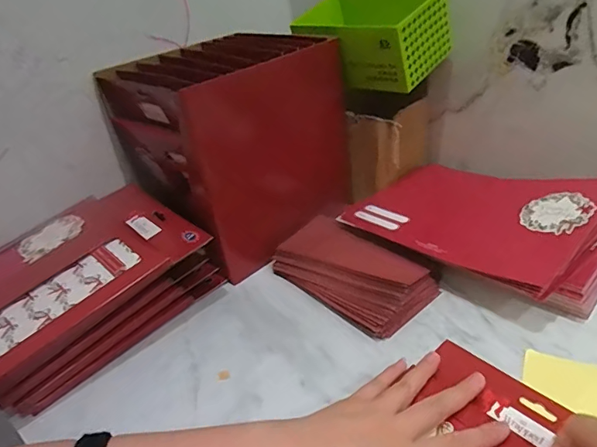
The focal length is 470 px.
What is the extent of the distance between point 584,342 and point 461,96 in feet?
1.166

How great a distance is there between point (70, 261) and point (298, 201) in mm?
296

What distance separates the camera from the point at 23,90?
543 millimetres

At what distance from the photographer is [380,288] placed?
485 millimetres

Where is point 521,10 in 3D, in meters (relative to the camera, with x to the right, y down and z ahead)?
(0.258, -0.247, 0.533)

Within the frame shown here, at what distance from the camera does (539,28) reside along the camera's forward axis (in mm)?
530

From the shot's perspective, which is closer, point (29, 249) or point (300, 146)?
point (29, 249)

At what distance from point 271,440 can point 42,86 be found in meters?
0.482

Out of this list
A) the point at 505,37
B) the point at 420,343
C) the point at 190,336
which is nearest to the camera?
the point at 420,343

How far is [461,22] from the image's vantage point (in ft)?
1.992

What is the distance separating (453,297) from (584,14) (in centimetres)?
33.7

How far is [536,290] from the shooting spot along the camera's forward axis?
41.2 centimetres

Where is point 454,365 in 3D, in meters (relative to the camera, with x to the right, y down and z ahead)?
(0.142, 0.129, 0.420)

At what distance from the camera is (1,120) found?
1.781 ft

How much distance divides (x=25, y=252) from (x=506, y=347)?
504mm

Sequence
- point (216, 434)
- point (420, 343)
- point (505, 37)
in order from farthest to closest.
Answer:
point (505, 37), point (420, 343), point (216, 434)

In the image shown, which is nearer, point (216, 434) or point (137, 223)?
point (216, 434)

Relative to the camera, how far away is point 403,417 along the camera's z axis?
14.20 inches

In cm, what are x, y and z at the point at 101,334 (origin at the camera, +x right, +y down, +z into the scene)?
(-19.4, 10.9, 46.6)

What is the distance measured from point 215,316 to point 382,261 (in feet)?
0.653

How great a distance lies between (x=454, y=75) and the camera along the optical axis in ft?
2.046

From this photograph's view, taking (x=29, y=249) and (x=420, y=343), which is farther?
(x=29, y=249)

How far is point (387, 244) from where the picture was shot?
543 millimetres
